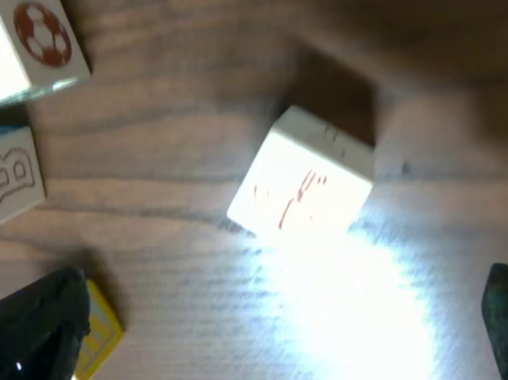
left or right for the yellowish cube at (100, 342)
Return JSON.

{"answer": "left"}

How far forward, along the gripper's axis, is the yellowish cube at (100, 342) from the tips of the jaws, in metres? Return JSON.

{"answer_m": 0.048}

